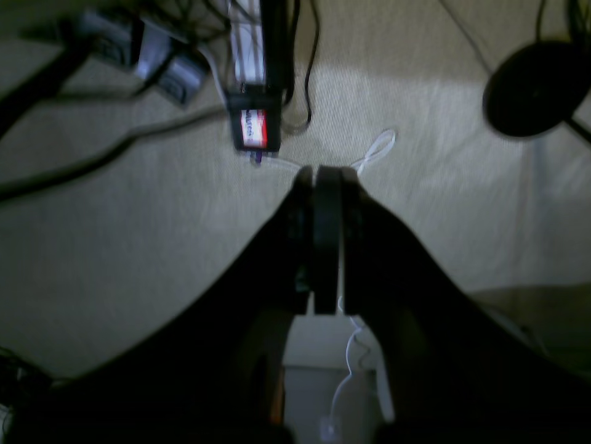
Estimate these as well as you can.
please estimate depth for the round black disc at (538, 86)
66.0 centimeters, roughly.
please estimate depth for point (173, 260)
119.5 centimeters, roughly.
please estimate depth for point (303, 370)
150.1 centimeters, roughly.
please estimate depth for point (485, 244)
94.2 centimeters, roughly.
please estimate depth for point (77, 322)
143.8 centimeters, roughly.
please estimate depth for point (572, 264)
96.1 centimeters, roughly.
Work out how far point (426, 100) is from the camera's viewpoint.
Close to 72.2 centimeters.
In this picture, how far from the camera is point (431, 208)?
It's 88.8 centimeters away.
